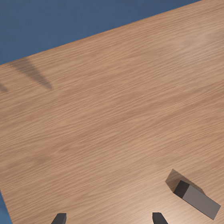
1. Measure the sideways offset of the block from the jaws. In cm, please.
14.0 right
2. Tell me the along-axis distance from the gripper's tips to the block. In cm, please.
16.9
